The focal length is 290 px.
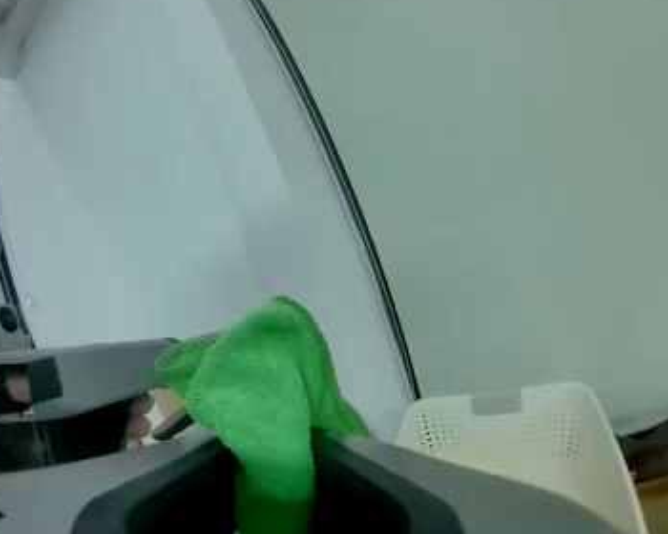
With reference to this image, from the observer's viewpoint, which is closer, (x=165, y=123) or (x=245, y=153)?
(x=245, y=153)

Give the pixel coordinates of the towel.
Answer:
(270, 395)

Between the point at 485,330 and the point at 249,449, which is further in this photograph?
the point at 485,330

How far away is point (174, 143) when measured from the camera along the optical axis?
0.532m

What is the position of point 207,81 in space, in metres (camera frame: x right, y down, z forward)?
(-0.215, -0.342, 0.436)

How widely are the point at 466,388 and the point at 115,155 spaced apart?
3.465 feet

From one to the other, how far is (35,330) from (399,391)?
94.06 inches

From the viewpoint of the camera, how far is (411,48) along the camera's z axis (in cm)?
50.2

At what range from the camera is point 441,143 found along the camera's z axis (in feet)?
1.730

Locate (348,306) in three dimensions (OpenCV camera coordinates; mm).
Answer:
(24, 65, 475)

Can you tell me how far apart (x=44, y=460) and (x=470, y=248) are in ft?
2.105

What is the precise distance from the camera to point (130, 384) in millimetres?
111

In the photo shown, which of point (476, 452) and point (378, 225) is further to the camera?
point (378, 225)

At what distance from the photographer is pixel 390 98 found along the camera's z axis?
0.539m

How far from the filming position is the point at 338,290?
461 millimetres

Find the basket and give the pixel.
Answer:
[531,449]

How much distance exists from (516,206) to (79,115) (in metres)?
1.234

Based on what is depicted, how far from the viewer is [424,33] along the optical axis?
1.592 ft

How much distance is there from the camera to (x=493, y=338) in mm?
561
